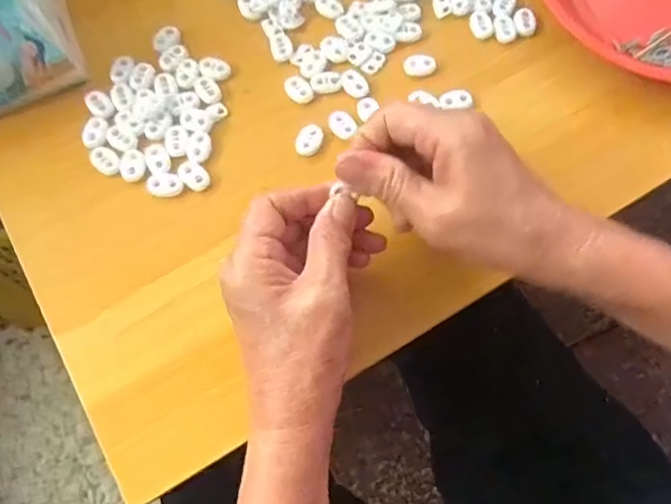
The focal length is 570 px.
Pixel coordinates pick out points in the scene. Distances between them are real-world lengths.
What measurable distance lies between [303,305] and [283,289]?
1.4cm

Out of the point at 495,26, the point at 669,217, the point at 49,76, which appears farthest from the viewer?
the point at 669,217

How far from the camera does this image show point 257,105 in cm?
39.4

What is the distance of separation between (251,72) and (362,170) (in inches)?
6.12

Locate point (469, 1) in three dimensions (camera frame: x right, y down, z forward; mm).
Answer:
(99, -184, 417)

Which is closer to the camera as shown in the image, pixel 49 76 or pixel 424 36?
pixel 49 76

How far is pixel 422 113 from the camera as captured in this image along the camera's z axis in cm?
28.3

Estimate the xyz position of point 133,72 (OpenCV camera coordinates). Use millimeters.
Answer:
(-141, -125, 396)

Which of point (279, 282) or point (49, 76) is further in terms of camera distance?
point (49, 76)

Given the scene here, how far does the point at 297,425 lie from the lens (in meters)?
0.271

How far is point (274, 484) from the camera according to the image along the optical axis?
0.264 metres

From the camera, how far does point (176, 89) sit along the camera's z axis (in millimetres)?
393

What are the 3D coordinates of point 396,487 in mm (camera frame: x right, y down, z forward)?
(86, 331, 797)

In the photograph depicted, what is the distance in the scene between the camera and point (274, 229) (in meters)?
0.294

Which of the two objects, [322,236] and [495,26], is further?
[495,26]

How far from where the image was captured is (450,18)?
417 mm

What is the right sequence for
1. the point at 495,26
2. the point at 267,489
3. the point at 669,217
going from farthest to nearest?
the point at 669,217 → the point at 495,26 → the point at 267,489

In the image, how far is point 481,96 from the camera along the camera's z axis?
15.58 inches

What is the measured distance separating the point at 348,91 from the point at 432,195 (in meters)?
0.142

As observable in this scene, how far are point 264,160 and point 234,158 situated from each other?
0.020 metres

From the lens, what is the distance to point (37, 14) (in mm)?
357

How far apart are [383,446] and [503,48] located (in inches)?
23.29

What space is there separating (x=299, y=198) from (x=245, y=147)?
10.0cm
